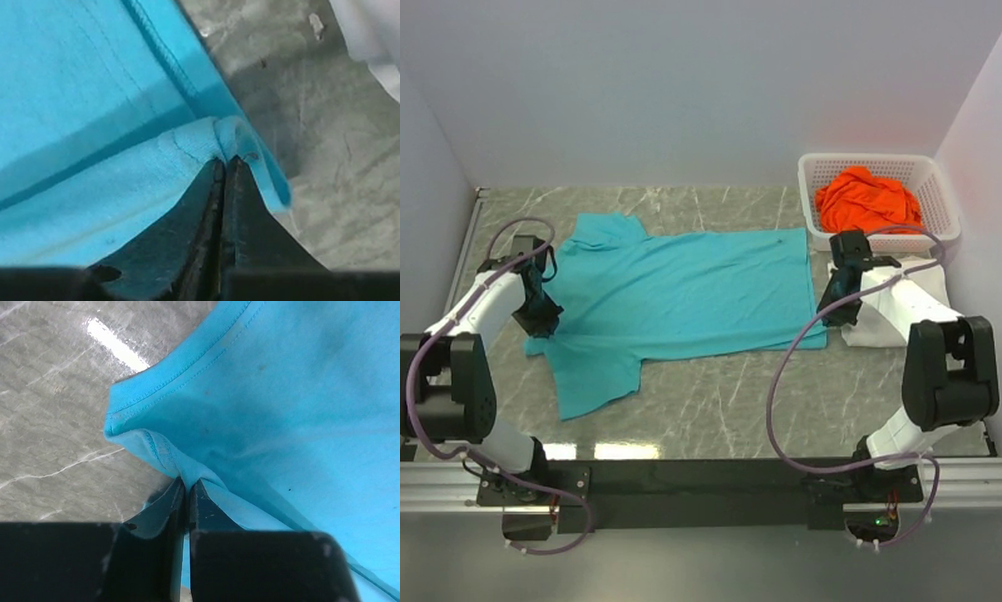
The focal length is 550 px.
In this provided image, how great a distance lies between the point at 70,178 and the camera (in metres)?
0.209

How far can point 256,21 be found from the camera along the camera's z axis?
16.6 cm

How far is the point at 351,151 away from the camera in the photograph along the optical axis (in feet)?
0.615

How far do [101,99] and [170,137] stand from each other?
32 millimetres

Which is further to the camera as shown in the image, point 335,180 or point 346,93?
point 335,180

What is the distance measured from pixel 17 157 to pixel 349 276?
19.5 centimetres

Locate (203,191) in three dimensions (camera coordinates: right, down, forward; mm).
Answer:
(1, 9, 120)

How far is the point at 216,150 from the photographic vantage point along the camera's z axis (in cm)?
15.6

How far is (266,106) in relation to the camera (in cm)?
18.2

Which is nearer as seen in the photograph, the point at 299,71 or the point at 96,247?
the point at 299,71

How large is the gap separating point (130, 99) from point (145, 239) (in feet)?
0.330

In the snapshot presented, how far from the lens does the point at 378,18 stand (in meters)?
0.127

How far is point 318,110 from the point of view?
0.180 metres

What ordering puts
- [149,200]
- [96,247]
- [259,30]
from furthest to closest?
[96,247], [149,200], [259,30]

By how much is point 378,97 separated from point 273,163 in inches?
1.70

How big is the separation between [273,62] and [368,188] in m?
0.060

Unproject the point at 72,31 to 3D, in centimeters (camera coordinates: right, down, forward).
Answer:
(-4.1, -3.9, 17.8)

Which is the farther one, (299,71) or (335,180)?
(335,180)

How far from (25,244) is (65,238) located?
0.020 m

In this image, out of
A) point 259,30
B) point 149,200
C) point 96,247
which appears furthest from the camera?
point 96,247

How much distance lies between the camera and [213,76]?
17.7 cm

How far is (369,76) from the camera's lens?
0.170 meters

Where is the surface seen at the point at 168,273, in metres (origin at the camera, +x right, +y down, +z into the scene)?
(-0.004, 0.017, 0.078)
